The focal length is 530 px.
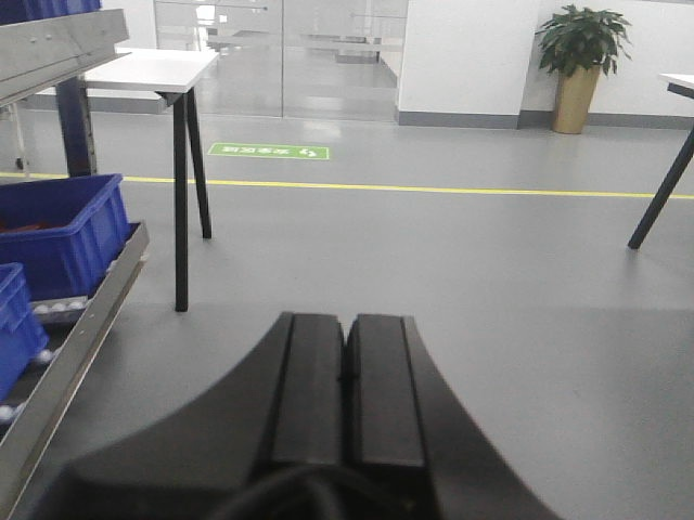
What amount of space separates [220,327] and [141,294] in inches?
14.02

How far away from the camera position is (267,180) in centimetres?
298.5

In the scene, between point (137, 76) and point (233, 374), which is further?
point (137, 76)

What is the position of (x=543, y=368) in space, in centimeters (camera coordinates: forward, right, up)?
(157.9, 60.8, -38.8)

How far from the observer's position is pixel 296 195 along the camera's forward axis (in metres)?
2.803

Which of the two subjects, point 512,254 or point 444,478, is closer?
point 444,478

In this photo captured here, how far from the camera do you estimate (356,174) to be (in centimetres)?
315.6

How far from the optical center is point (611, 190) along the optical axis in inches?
120.67

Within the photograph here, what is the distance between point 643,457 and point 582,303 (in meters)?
0.708

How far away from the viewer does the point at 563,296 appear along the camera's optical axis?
6.455ft

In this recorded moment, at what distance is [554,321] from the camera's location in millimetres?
1810

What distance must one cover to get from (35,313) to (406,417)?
3.811ft

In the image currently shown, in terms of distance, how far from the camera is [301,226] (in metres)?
2.431

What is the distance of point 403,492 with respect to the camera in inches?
3.03

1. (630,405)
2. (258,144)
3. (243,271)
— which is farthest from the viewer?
(258,144)

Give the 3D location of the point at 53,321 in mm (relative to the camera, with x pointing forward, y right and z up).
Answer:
(1089, -567, -171)

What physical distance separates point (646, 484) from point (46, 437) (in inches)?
49.29

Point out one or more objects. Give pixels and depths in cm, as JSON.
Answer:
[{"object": "shelf", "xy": [75, 335], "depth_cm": 103.3}]
